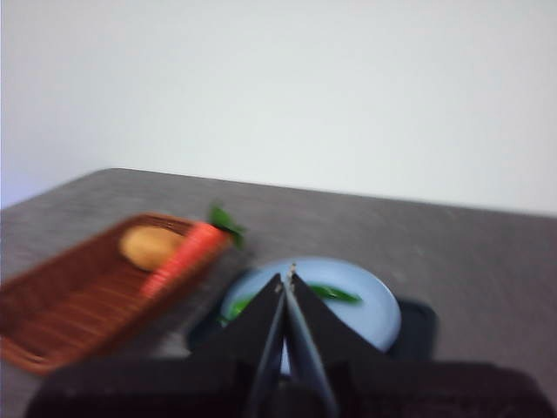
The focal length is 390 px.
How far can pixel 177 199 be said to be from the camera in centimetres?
84.0

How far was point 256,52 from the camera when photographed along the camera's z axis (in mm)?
759

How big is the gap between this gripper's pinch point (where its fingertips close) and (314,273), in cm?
41.8

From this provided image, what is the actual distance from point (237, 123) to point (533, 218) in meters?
0.589

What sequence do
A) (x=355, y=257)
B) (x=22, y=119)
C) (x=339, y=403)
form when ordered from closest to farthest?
(x=339, y=403)
(x=355, y=257)
(x=22, y=119)

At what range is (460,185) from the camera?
721 millimetres

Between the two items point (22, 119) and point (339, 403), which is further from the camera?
point (22, 119)

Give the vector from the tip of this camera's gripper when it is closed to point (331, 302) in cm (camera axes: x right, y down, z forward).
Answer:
(5.7, 9.1, 37.4)

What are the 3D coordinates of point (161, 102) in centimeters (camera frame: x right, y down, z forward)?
(-28.1, -23.9, 89.3)

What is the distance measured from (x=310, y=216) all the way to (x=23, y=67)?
837 millimetres

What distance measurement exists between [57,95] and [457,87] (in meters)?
0.924

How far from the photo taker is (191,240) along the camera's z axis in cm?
53.6

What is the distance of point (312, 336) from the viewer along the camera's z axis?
8.8 centimetres

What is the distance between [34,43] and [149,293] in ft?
2.734

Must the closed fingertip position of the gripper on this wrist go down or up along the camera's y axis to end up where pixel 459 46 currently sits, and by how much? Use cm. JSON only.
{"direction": "up", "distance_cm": 28.6}

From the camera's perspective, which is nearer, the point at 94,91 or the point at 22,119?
the point at 94,91

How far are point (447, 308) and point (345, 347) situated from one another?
1.488 feet

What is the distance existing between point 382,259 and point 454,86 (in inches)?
12.48

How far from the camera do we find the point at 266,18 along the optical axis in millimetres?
724

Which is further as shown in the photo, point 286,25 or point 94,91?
point 94,91

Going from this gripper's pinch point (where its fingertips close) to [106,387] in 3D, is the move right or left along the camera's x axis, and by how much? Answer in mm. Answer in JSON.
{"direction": "left", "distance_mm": 25}

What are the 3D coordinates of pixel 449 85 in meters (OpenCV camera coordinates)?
(0.273, -0.203, 0.657)

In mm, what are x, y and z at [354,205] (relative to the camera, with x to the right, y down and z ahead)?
(135, -5, 767)

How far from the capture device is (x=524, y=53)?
599 millimetres

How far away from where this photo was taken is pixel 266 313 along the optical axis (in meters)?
0.100

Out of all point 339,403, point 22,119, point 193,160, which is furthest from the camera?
point 22,119

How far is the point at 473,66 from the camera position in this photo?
63.2 centimetres
